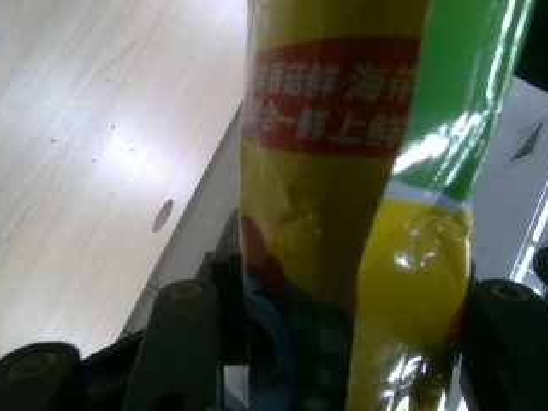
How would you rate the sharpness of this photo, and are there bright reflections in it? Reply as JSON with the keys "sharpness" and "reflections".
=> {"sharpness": "slightly blurry", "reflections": true}
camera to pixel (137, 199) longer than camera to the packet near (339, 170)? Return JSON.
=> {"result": true}
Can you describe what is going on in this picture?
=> A shiny yellow and green plastic packet with a red band of Chinese text is held upright between the dark jaws of a gripper. A pale wood-grain surface fills the left side of the view, and a lighter, blurry background shows on the right.
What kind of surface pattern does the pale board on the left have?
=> It has a light wood grain with a few small dark specks and a darker oval mark.
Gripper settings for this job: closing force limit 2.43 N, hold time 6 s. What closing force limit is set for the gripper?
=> 2.43 N
